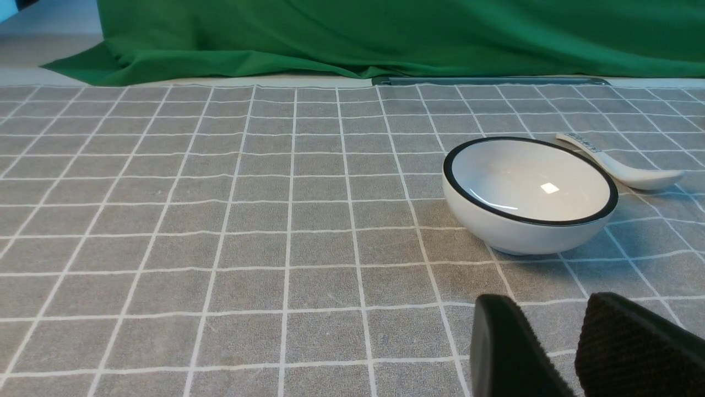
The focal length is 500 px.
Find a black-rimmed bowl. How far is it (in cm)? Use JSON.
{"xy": [529, 193], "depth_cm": 36.7}
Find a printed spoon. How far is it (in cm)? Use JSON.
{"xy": [622, 166], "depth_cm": 44.4}
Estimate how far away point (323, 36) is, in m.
0.60
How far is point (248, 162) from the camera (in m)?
0.45
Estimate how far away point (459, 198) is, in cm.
31.8
